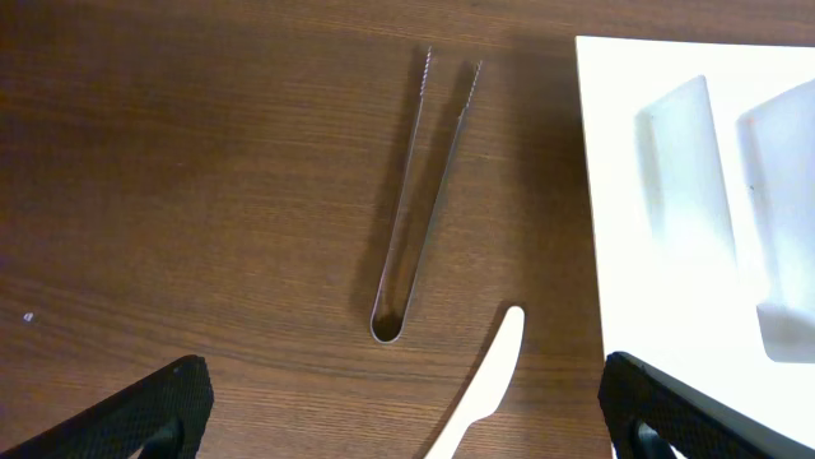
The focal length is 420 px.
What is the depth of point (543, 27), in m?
0.352
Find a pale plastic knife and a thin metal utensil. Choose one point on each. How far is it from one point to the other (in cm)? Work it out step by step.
Pale plastic knife: pixel (481, 397), depth ≈ 27.2 cm
Thin metal utensil: pixel (386, 333), depth ≈ 28.2 cm
Offset in the image plane ≈ 7.5 cm
Depth offset = 28.2 - 27.2 = 1.0 cm
Distance = sqrt(offset in the image plane^2 + depth offset^2) = sqrt(7.5^2 + 1.0^2) = 7.6 cm
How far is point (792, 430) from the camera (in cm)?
22.9
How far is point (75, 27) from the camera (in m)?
0.337
